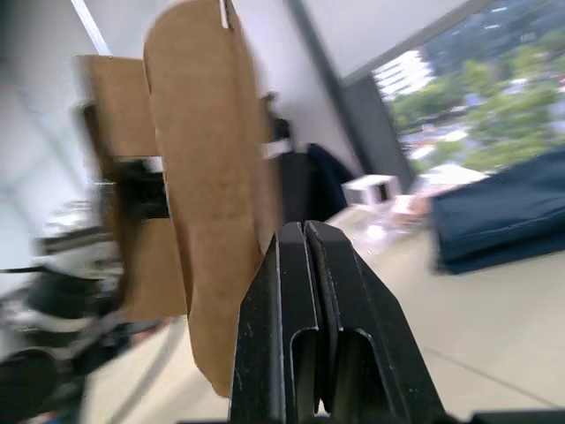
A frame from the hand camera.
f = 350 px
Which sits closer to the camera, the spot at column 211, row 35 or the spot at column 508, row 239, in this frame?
the spot at column 211, row 35

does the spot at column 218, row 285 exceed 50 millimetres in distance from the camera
yes

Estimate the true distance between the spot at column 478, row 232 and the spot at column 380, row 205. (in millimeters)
roughly 310 millimetres

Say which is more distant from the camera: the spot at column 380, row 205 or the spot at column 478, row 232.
the spot at column 380, row 205

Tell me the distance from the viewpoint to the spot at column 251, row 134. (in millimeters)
roughly 101 millimetres

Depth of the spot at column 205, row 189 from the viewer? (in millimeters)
roughly 95 millimetres

